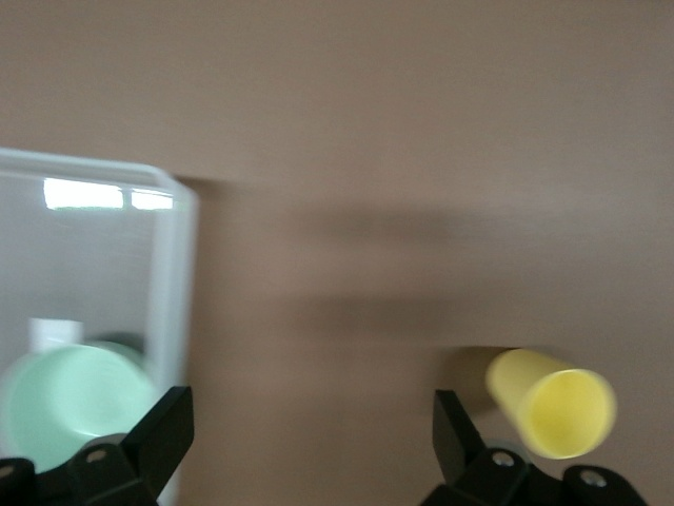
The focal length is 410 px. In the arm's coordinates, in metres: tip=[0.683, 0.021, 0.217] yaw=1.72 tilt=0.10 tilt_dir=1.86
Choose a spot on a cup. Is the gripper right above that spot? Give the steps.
Cup: at (572, 413)
Where the gripper would land: (307, 308)
Offset right in the picture ≈ 0.233 m
Offset up in the picture ≈ -0.097 m
Picture right, in the arm's axes = (cos(yaw), sin(yaw)) = (cos(1.72), sin(1.72)) = (-0.149, 0.989)
Picture up, in the arm's axes = (-sin(yaw), cos(yaw)) = (-0.989, -0.149)
Move = offset right × picture right + offset up × picture up = 0.233 × (-0.149, 0.989) + (-0.097) × (-0.989, -0.149) = (0.061, 0.245) m
Goal = tip + move = (0.683, 0.021) + (0.061, 0.245) = (0.744, 0.266) m
Distance to move = √(0.061² + 0.245²) = 0.252 m
Lined up (within 0.02 m)? 0.252 ≥ 0.02, so no
